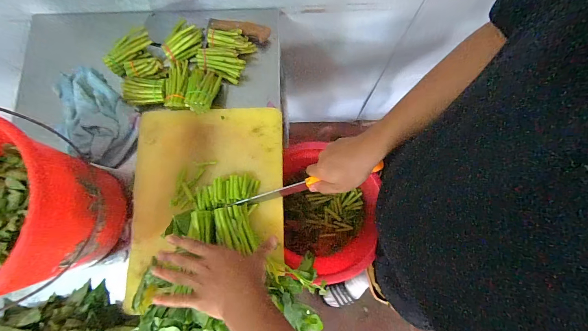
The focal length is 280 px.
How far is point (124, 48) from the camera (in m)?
0.596
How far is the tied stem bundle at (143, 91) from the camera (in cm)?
60.1
